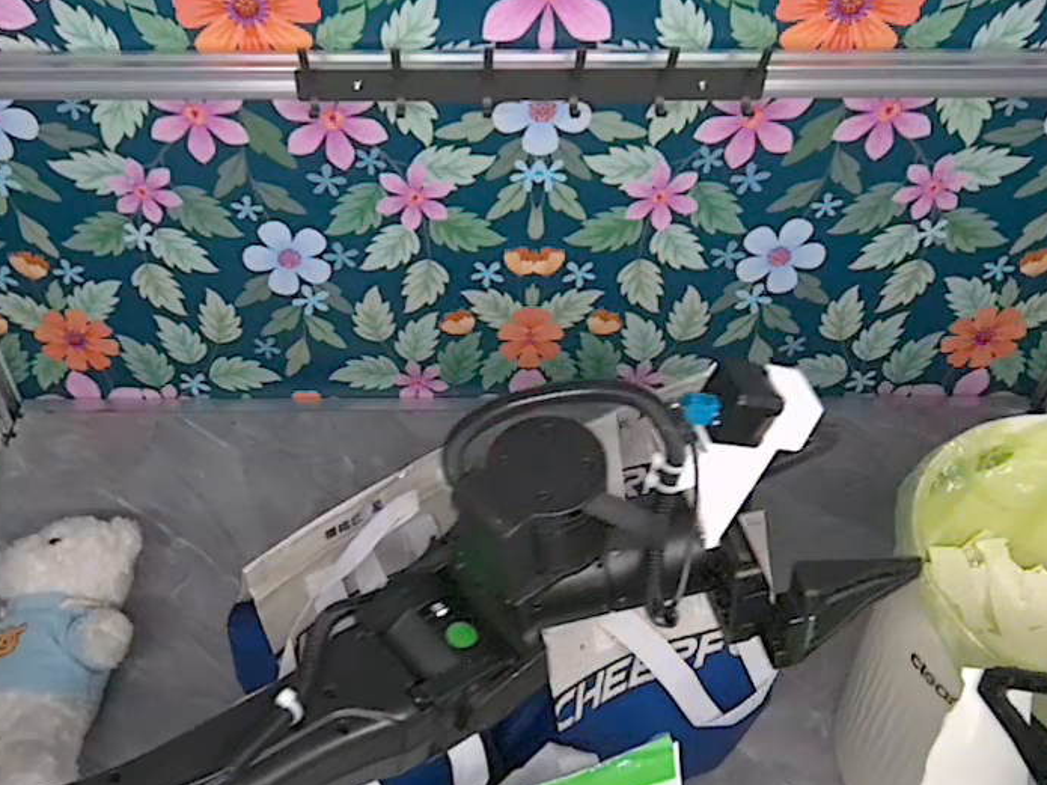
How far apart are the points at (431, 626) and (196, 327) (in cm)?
74.4
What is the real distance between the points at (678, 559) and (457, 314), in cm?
66.8
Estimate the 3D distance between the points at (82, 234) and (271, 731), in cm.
77.8
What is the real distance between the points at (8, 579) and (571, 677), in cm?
51.0
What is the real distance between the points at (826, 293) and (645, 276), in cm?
19.4
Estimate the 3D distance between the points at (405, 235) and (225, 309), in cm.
21.5
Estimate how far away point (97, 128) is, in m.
1.003
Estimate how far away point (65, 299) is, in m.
1.155
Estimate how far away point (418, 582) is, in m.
0.575
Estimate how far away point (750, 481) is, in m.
0.530
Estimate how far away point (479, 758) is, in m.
0.759
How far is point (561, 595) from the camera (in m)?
0.560
